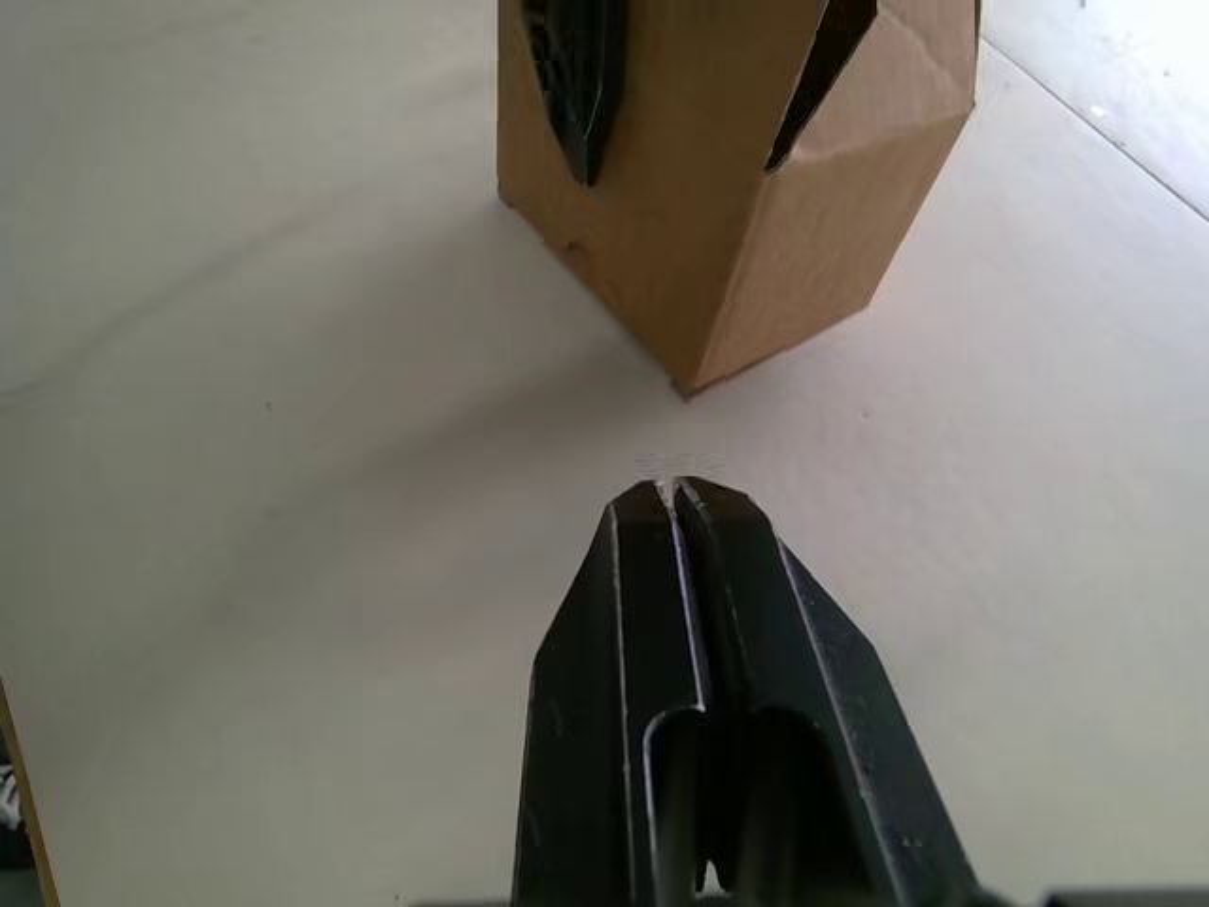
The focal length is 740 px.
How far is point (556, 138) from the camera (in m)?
0.183
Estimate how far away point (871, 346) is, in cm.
20.7
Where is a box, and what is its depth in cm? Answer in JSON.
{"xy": [737, 171], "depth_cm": 14.2}
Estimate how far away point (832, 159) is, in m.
0.141
